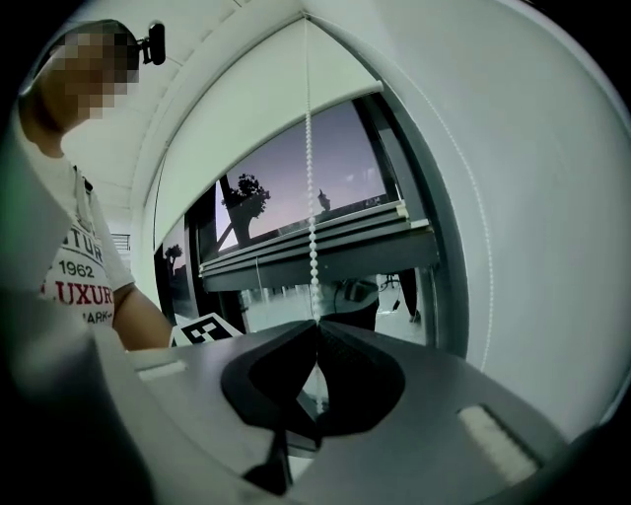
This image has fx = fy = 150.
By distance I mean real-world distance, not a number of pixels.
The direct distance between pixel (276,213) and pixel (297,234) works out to 11.7 cm.
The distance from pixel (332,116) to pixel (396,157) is 23.9 cm.
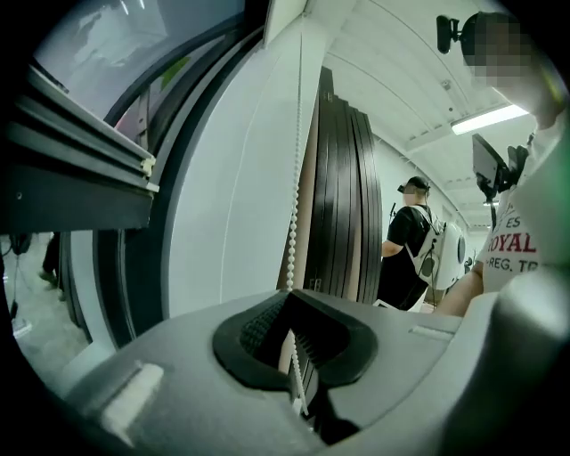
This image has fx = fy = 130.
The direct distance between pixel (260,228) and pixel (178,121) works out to 27.3 cm.
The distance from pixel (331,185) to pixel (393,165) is 231.1 cm.
